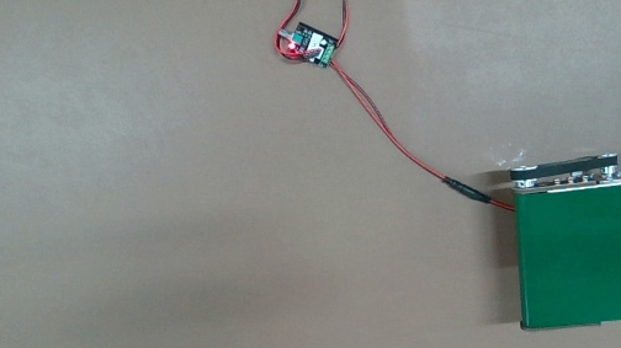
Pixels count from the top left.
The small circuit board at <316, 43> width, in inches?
1.4 inches.
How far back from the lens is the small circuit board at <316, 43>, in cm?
53.6 centimetres.
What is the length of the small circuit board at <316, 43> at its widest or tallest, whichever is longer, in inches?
2.0 inches.
